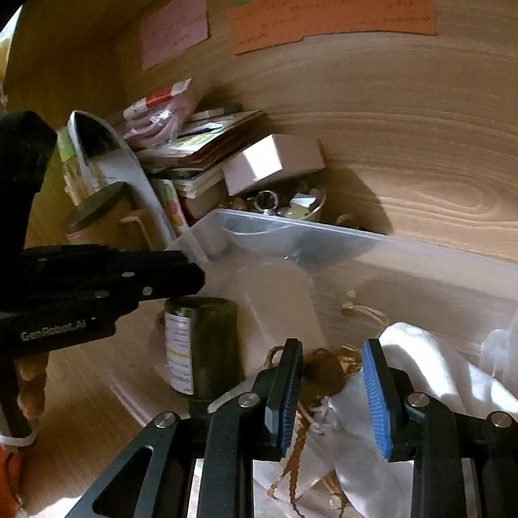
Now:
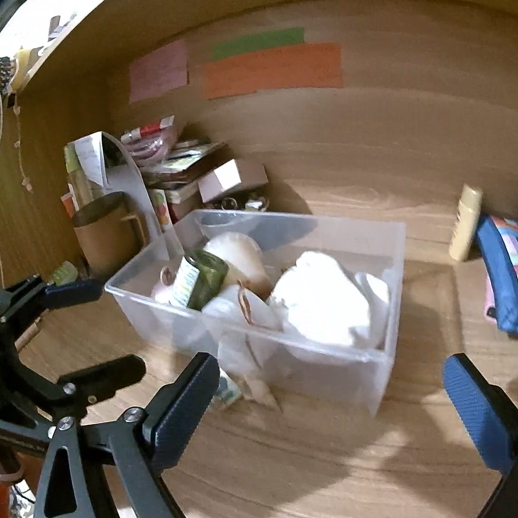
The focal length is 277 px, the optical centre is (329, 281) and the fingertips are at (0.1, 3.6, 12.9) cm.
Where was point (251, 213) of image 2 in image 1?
[299, 222]
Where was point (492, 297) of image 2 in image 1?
out of view
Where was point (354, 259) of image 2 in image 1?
[455, 306]
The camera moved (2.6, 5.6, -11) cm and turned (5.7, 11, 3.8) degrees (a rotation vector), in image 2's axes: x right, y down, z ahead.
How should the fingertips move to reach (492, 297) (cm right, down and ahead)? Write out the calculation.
Match in image 1: out of view, so can't triangulate
Depth ≈ 25.7 cm
Right of the camera ≈ 17.3 cm
Down from the camera ≈ 1.7 cm
Offset = (right, down, depth) - fingertips = (17.3, 1.7, 25.7) - (0.1, 3.6, 12.9) = (17.2, -1.9, 12.8) cm
Would closing now pinch that exact spot? no
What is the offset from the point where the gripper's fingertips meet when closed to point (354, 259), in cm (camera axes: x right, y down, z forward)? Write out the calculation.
Match in image 1: (455, 306)
Lens distortion: small
With the camera's turn undone = (455, 306) rotated by (-5.7, -11, -3.8) degrees = (399, 325)
Disparity in y = 325 - 259 = 66 px
Pixels from centre = 325 - 281 = 44 px
Depth = (focal length * move down - pixels from centre * move ahead) / disparity = (277 * 5.6 - 44 * (-11)) / 66 = (1551.2 - (-484)) / 66 = 2035.2 / 66 = 30.8 cm
Right of the camera = (x - centre x) * depth / focal length = (354 - 329) * 30.8 / 277 = 2.8 cm
Down from the camera = (y - centre y) * depth / focal length = (259 - 281) * 30.8 / 277 = -2.4 cm
Offset = (right, down, depth) - fingertips = (2.8, -2.4, 30.8) - (0.1, 3.6, 12.9) = (2.7, -6.0, 17.9) cm
Would closing now pinch that exact spot? no
